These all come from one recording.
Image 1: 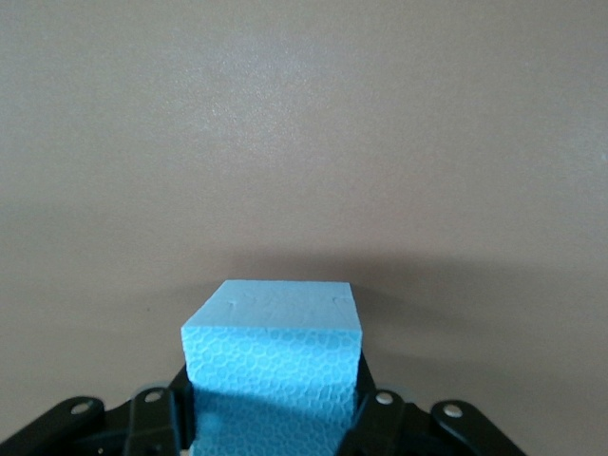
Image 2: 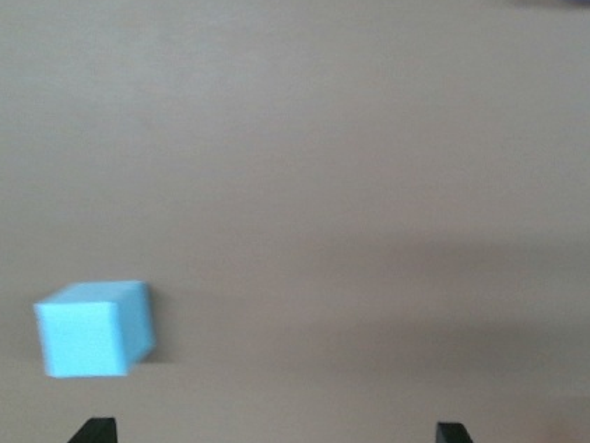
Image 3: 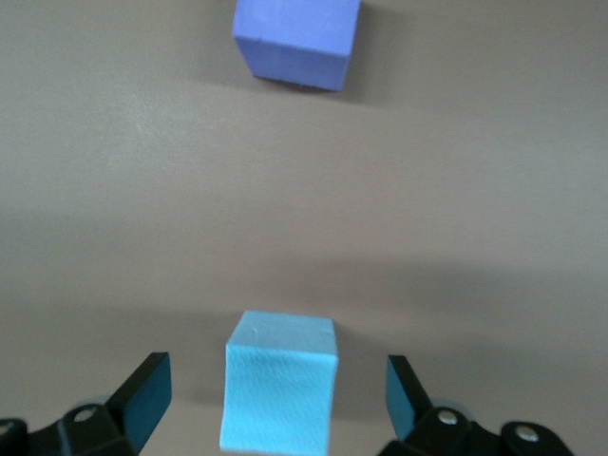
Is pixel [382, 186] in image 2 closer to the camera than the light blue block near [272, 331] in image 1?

No.

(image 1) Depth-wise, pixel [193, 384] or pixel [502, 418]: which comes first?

Pixel [193, 384].

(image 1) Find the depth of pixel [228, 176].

Approximately 172 millimetres.

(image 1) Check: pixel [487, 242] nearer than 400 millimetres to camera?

Yes.

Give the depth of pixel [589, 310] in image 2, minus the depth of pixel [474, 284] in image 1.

264 millimetres.

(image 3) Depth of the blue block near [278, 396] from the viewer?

Approximately 194 millimetres.

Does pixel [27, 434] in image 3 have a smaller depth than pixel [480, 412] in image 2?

Yes.

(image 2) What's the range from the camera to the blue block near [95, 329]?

Approximately 405 millimetres.

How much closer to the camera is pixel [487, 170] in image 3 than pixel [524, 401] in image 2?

211 millimetres.

